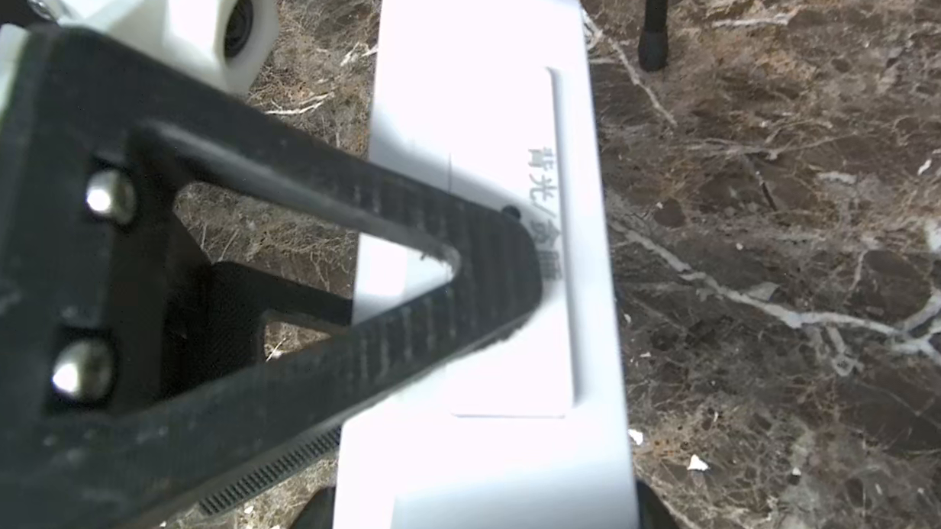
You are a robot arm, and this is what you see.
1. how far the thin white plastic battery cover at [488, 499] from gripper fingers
0.018 m
